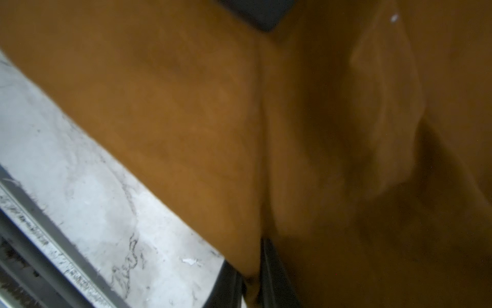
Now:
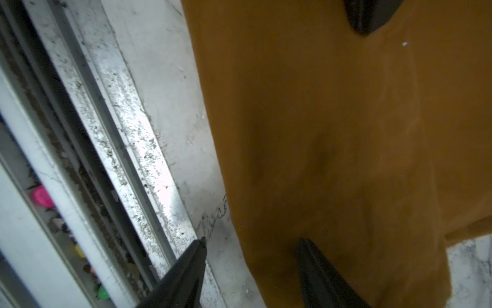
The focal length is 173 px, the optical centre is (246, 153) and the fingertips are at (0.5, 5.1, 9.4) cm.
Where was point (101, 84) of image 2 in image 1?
out of view
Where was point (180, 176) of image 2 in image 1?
[73, 234]
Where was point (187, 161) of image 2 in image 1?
[75, 218]
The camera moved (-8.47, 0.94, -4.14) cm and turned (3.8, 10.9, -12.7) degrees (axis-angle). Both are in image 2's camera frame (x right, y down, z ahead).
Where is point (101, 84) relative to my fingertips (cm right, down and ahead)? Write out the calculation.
Match in image 1: out of view, so can't triangulate
Depth by eye ≈ 9.8 cm
Right of the camera ≈ -8.3 cm
Down from the camera ≈ -3.6 cm
From the fingertips = (right, down, depth) − fingertips = (-8.3, -3.6, 9.8) − (0.5, 5.1, 9.4) = (-8.8, -8.7, 0.4) cm
Between the fingers? no
